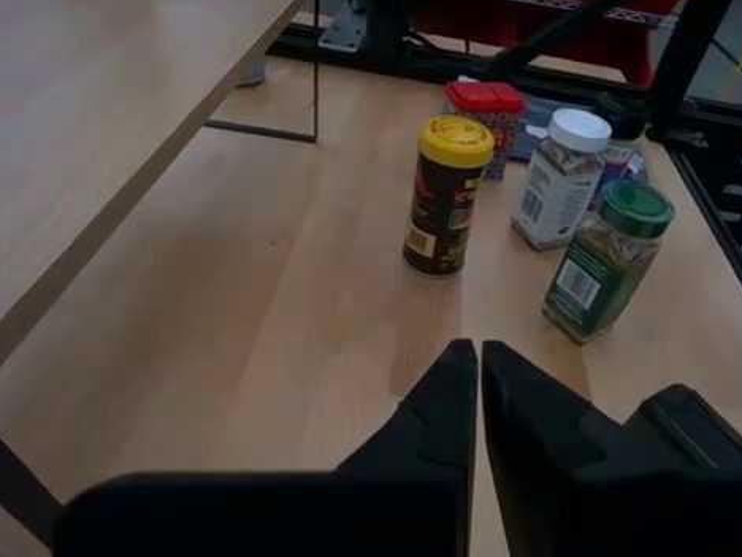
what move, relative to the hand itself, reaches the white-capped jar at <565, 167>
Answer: Right: 8.7 cm; up: 0.1 cm; forward: 29.0 cm.
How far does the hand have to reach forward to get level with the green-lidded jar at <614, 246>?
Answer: 20.1 cm.
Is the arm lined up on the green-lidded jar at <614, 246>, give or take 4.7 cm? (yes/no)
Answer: No.
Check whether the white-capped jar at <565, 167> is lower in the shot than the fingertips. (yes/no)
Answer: No.
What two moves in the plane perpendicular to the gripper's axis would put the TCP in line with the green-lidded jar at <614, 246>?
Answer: Right: 9.8 cm; down: 3.4 cm.
